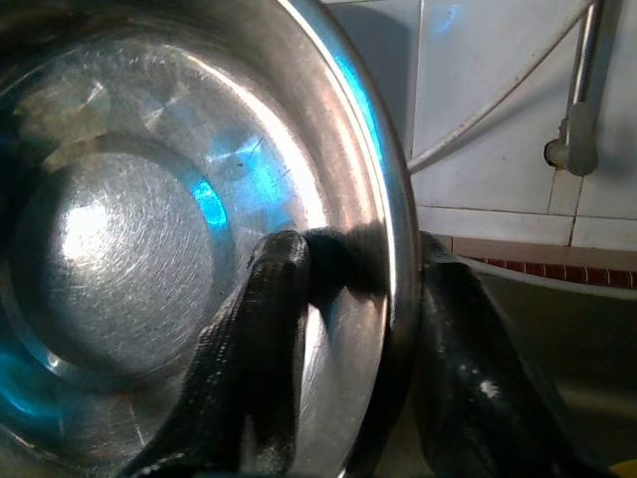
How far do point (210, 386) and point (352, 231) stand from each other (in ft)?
0.152

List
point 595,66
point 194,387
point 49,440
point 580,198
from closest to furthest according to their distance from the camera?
point 194,387 < point 49,440 < point 595,66 < point 580,198

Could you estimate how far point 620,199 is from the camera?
0.443m

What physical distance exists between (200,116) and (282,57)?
0.040 metres

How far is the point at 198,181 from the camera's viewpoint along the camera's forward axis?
12.3 cm

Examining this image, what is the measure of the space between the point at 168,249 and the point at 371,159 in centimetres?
7.7

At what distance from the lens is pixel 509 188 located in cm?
47.3

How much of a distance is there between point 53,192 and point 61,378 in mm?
61

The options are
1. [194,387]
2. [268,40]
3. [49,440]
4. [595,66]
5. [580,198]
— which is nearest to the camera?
[194,387]

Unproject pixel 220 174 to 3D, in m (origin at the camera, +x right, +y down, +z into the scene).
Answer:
(-0.029, -0.018, 0.121)

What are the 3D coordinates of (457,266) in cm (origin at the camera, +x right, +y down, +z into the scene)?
(2.5, 0.6, 7.2)

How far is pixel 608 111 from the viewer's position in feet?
1.375

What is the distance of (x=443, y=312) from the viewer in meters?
0.066

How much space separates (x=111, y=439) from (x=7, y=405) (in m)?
0.034

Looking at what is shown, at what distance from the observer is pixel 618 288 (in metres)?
0.384

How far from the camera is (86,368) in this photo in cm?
13.1

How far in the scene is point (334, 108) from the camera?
86 mm

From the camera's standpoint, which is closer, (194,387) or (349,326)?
(194,387)

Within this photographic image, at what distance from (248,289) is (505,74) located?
0.465 m

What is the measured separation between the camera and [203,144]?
12.2 centimetres

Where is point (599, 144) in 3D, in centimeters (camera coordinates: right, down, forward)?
(30.6, -9.6, 43.2)
